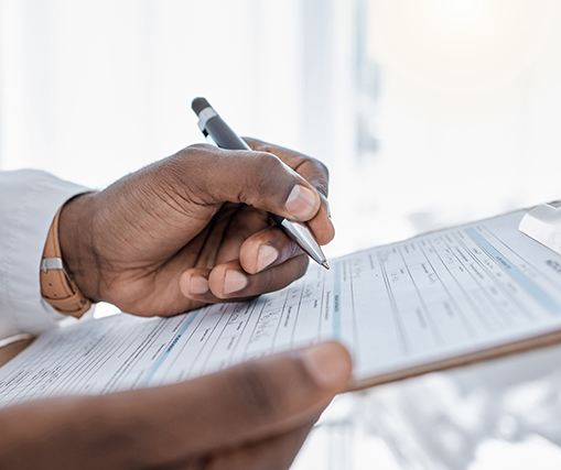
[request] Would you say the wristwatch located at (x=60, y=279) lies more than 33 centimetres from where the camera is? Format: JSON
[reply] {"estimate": true}
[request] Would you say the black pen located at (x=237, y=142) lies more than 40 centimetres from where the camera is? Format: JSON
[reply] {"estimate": true}
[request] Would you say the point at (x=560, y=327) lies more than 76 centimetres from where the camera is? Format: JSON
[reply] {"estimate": false}
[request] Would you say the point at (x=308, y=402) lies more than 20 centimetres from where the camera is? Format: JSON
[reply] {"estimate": true}
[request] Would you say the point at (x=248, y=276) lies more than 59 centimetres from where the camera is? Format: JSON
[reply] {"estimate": false}
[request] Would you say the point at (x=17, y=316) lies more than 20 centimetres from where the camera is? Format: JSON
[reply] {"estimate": true}
